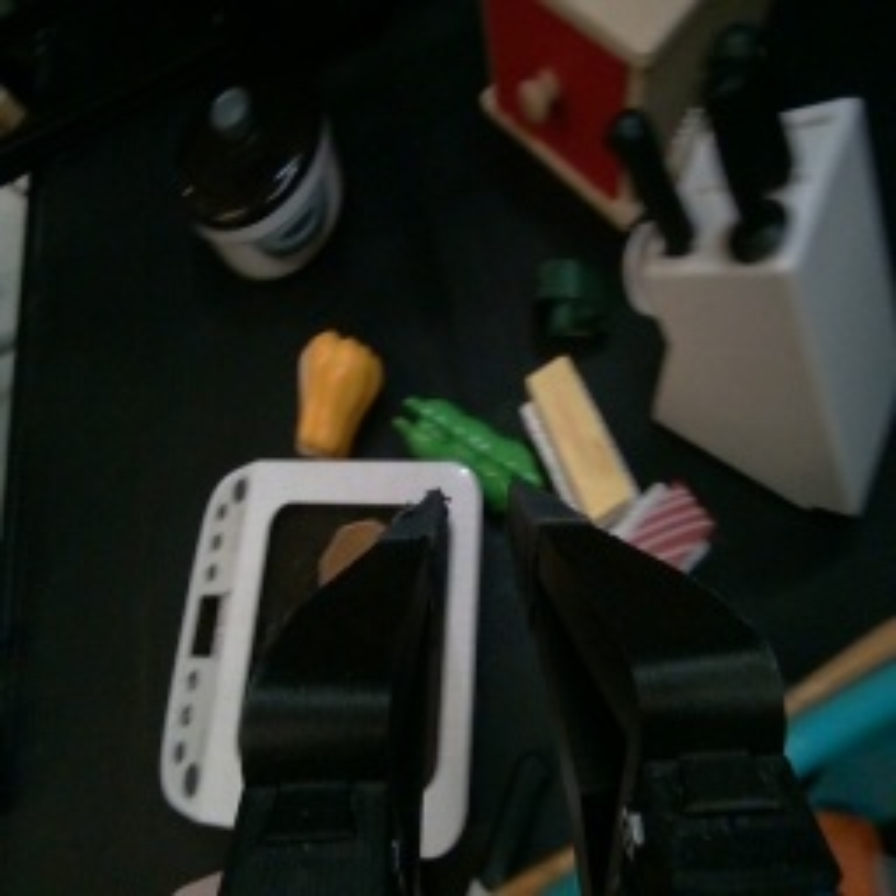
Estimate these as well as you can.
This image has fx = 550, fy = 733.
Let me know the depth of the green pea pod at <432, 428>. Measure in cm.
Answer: It's 33.4 centimetres away.
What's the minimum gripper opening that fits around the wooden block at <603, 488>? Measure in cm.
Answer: About 3.0 centimetres across.
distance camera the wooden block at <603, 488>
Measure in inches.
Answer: Somewhere near 11.7 inches.
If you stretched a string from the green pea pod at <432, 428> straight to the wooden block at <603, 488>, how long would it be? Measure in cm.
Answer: Approximately 10.4 centimetres.
